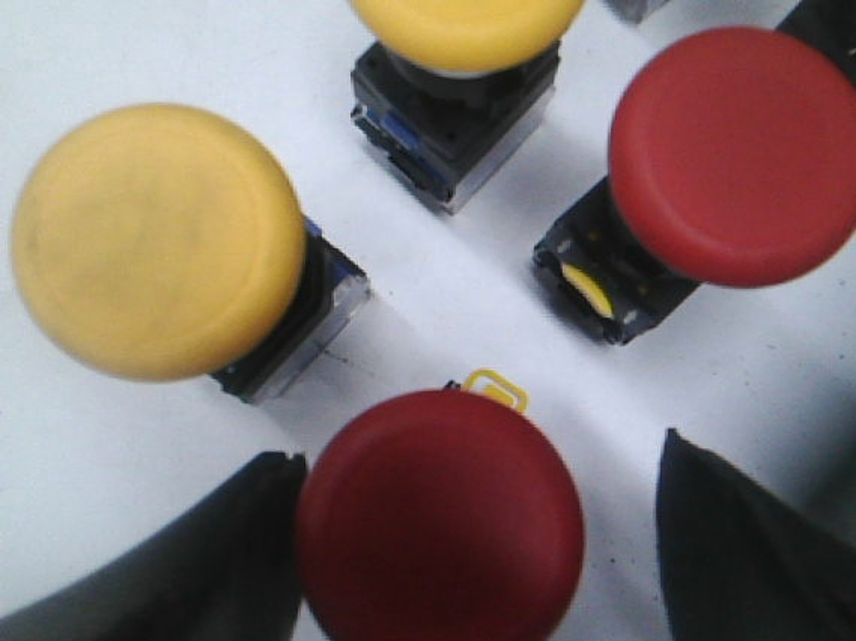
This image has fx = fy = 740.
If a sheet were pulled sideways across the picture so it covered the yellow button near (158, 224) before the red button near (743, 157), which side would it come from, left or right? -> Left
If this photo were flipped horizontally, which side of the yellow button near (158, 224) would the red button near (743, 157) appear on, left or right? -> Left
